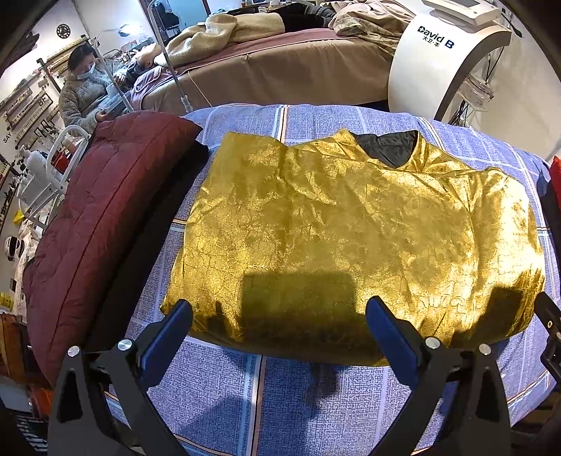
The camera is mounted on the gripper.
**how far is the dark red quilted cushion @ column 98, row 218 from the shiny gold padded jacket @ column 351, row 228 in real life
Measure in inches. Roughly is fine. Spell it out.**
Twelve inches.

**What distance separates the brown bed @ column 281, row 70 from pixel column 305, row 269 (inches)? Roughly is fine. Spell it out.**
Thirty-nine inches.

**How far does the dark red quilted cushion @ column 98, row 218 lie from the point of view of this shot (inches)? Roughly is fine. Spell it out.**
Eight inches.

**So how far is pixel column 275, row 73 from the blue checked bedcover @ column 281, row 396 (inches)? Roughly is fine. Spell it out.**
Forty-four inches.

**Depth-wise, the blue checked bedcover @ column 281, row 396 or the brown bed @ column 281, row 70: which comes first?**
The blue checked bedcover.

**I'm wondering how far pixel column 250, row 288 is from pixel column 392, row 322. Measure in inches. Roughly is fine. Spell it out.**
Four inches.

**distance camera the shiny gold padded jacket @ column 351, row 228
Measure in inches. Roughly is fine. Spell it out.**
Eight inches.

